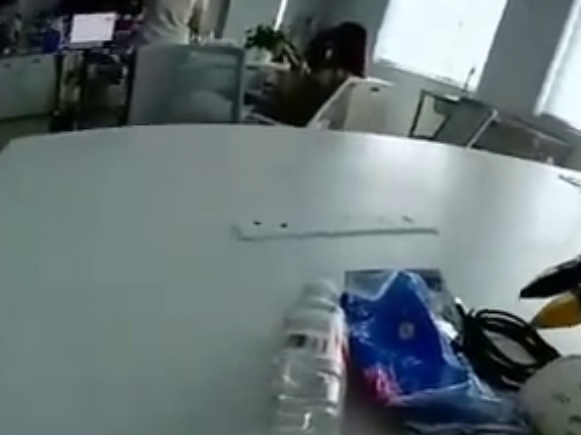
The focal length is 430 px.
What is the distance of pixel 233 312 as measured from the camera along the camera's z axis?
1.226 feet

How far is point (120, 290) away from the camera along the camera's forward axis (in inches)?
15.20

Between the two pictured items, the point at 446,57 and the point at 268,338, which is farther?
the point at 446,57

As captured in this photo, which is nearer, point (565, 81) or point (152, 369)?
point (152, 369)

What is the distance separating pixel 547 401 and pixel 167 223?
45.5cm

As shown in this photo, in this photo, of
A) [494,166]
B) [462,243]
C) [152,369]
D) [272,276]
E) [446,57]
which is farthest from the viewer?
[446,57]

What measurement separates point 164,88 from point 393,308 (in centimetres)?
151.4

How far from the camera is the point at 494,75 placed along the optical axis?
298.4cm

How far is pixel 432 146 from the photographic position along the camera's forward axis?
3.970ft

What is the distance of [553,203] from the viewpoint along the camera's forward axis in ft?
3.045

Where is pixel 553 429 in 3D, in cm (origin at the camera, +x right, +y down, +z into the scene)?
(17.9, 14.7, 22.9)

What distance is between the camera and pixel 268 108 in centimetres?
224.5

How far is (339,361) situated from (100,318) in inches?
8.73

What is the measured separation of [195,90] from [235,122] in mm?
220

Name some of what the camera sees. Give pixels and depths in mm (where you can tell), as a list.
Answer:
- coiled black cable [501,342]
- blue tissue pack [420,349]: 295 mm
- clear water bottle [306,385]
- white table [79,262]: 425 mm
- white power strip [333,223]: 574 mm

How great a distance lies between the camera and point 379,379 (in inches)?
10.28

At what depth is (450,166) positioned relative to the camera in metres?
1.015

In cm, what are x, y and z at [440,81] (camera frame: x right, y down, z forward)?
(125.5, -128.1, 360.4)
